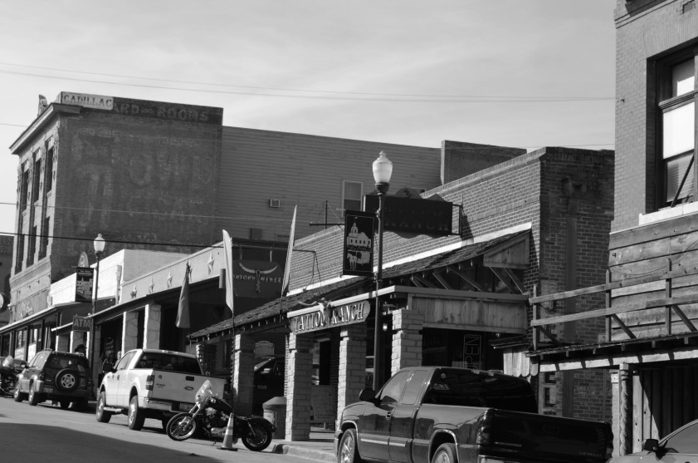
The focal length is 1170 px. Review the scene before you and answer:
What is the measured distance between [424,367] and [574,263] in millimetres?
7065

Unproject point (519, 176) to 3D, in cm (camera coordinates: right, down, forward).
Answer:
(336, -108, 2294)

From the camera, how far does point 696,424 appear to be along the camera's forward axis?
11.5 m

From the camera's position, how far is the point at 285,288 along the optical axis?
99.8ft

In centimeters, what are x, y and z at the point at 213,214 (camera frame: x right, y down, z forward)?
(-642, -79, 5540)

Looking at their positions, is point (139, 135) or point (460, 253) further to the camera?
point (139, 135)

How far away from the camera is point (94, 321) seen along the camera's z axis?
44.5 metres

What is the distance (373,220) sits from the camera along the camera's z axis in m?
24.3

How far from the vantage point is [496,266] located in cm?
2215

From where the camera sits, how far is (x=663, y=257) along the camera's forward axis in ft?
56.2

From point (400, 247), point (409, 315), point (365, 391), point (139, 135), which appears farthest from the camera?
point (139, 135)

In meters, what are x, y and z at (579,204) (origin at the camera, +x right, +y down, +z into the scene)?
(4.42, -0.52, 22.33)

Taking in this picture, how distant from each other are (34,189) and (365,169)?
17681 mm

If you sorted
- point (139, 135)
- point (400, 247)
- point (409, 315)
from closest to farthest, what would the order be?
point (409, 315), point (400, 247), point (139, 135)

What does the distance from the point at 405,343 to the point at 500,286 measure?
10.8ft

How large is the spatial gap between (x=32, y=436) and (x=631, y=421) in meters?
9.91

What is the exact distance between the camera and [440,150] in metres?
57.2

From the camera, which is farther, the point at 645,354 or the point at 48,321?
the point at 48,321

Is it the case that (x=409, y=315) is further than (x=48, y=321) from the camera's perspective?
No

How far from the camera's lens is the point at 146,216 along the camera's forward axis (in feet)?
181

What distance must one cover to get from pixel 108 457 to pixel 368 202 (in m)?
12.4

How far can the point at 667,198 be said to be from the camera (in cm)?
1771

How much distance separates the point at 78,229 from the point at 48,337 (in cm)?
692
